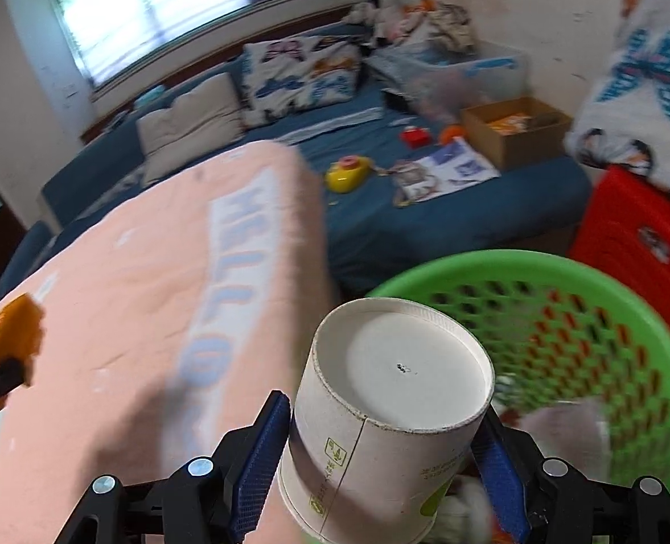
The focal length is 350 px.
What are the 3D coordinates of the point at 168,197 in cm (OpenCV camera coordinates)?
(-27.6, -12.7, 52.4)

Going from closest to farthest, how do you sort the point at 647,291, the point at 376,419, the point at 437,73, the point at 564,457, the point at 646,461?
the point at 376,419, the point at 646,461, the point at 564,457, the point at 647,291, the point at 437,73

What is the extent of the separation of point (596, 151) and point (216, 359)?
1.912 ft

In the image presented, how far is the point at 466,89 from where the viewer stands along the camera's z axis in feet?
2.848

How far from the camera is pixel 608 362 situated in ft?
0.706

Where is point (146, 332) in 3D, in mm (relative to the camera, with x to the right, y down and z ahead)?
(-192, 55, 313)

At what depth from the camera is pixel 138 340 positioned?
12.15 inches

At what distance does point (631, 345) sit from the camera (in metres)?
0.187

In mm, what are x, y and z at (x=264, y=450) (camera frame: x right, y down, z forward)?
(-20, 47, 84)

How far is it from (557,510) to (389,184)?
889mm

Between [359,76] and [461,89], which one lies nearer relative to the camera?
[461,89]

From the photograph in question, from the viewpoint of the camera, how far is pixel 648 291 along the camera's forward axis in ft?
1.066

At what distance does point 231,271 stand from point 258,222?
72 mm

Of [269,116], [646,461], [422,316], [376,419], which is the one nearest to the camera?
[376,419]

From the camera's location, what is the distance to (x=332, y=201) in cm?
91.9

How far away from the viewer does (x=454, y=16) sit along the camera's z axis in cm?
97.8

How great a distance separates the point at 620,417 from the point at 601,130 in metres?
0.445

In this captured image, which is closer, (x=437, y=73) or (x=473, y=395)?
(x=473, y=395)

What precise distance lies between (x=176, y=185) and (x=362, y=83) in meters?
1.416

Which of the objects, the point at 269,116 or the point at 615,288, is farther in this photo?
the point at 269,116

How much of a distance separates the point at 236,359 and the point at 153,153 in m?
1.858

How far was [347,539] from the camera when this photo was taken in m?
0.089

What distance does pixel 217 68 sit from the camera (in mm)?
1638
